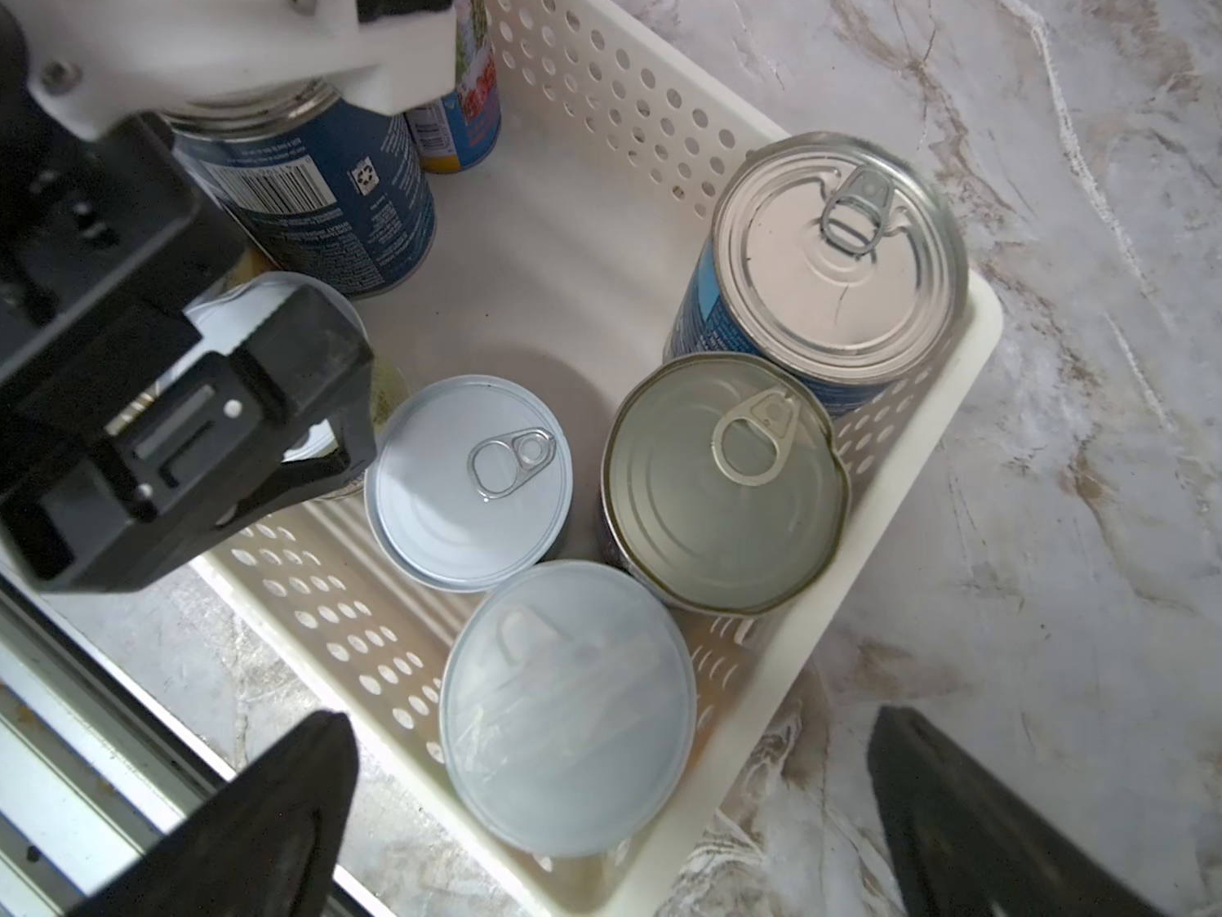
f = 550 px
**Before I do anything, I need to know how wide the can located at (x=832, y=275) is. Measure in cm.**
8.4

